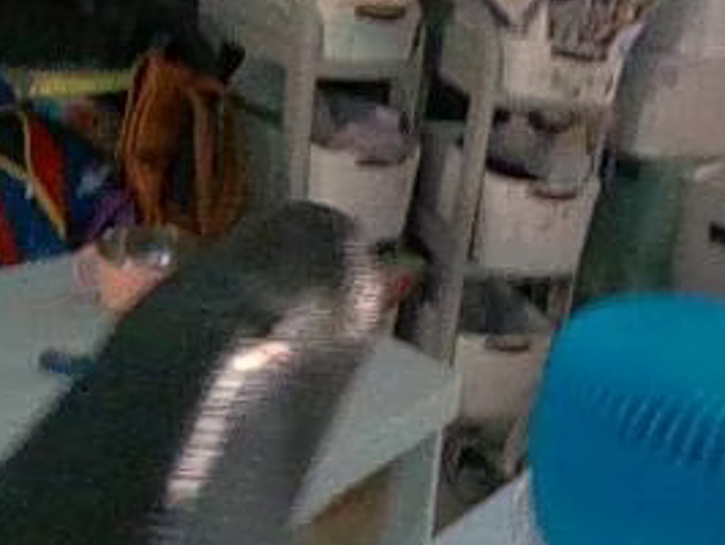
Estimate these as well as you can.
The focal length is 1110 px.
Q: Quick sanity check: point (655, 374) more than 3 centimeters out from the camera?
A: Yes
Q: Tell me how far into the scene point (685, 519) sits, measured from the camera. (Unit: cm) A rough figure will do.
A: 7 centimeters
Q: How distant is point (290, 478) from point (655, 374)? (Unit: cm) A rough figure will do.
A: 3 centimeters
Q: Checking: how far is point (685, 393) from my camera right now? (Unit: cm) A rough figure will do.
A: 7 centimeters
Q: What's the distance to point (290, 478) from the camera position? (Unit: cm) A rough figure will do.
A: 9 centimeters
